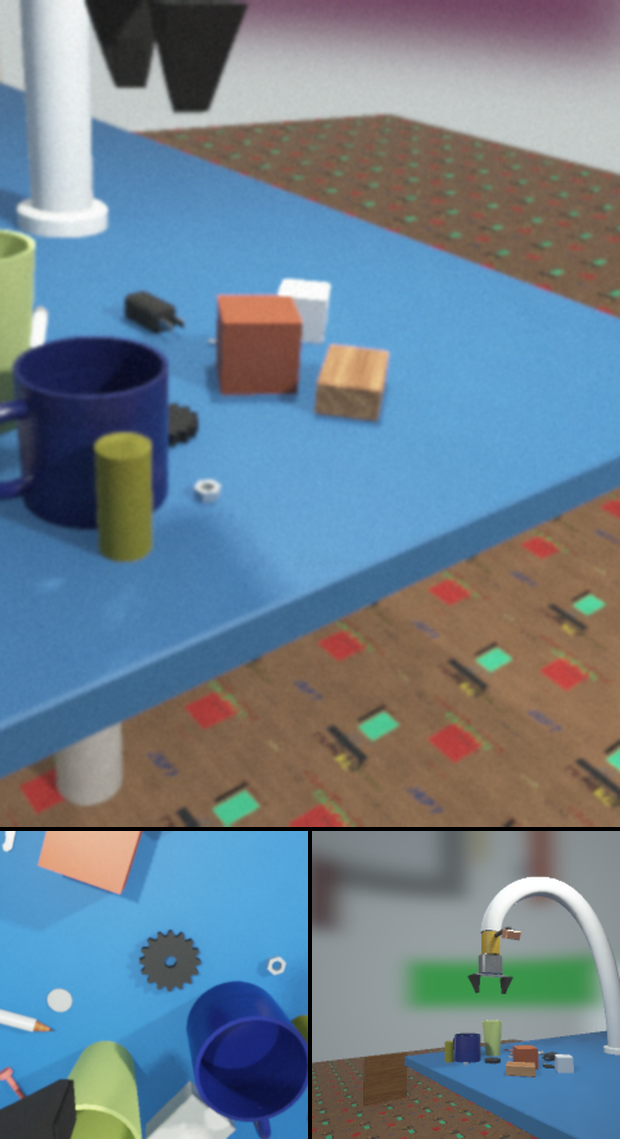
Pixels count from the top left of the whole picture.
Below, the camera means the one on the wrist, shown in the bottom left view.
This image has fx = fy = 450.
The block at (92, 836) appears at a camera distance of 27.8 cm.
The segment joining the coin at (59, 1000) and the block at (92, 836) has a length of 14.0 cm.
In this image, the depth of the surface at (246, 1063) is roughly 38.0 cm.
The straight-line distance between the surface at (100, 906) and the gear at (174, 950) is 6.6 cm.
